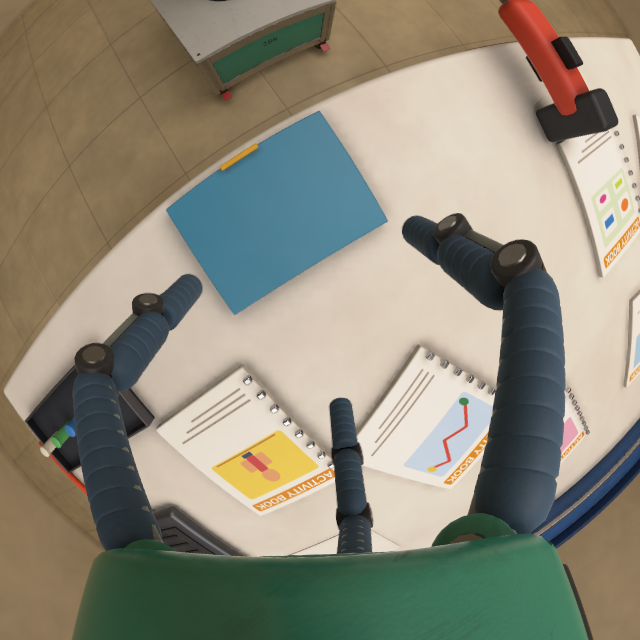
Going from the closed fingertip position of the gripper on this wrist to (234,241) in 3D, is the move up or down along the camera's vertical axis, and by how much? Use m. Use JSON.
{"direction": "up", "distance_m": 0.088}

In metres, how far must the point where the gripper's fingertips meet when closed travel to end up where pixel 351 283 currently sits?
0.22

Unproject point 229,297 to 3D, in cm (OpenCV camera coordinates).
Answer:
(-10.8, -2.7, 34.5)

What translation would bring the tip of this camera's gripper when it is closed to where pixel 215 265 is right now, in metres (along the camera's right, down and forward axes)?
(-0.120, -0.061, 0.165)

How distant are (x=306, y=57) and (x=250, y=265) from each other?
3.559ft

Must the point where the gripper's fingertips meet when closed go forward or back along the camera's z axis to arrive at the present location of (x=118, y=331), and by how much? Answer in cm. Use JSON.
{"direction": "back", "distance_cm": 6.9}

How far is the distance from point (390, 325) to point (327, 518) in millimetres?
417

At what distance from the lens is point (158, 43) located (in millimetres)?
748

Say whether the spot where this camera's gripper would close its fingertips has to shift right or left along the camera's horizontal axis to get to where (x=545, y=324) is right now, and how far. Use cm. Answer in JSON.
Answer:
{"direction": "right", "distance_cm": 5.1}

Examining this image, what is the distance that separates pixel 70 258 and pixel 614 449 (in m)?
2.26

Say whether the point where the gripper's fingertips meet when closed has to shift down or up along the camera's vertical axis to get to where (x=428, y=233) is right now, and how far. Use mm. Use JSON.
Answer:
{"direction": "up", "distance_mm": 33}

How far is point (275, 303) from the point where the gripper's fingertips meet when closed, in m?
0.22

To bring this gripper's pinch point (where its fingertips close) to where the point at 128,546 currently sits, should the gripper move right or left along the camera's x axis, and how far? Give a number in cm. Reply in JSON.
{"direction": "left", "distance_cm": 3.5}

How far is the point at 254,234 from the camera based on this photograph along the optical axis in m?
0.33

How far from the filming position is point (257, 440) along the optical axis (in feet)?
1.37

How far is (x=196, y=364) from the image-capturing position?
39.3 cm

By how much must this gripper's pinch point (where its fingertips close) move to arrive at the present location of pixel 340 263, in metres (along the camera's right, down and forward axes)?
(0.028, -0.068, 0.199)

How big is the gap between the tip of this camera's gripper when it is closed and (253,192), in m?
0.21

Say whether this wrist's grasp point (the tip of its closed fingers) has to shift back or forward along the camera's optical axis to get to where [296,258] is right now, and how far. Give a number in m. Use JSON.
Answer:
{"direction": "forward", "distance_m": 0.170}

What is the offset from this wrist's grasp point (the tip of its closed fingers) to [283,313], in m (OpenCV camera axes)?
(-0.044, -0.006, 0.213)
